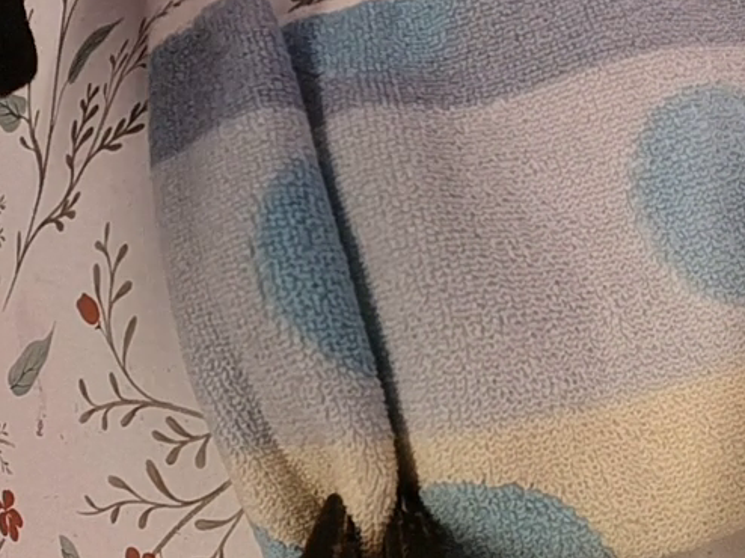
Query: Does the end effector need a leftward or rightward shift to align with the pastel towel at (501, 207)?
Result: Right, I think.
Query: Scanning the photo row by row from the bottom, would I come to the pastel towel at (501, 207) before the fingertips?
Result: No.
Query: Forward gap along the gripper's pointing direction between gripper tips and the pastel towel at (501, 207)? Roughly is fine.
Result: Approximately 3 centimetres.
